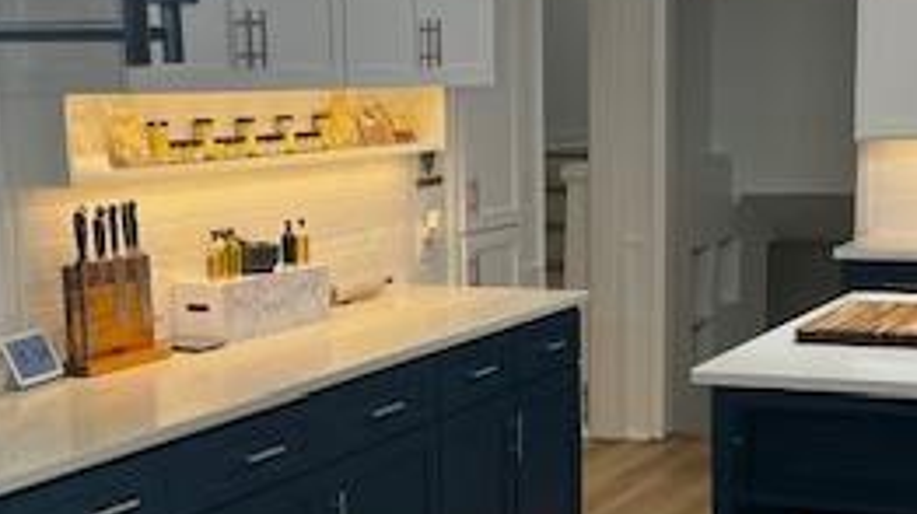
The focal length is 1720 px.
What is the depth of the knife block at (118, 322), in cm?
422.7
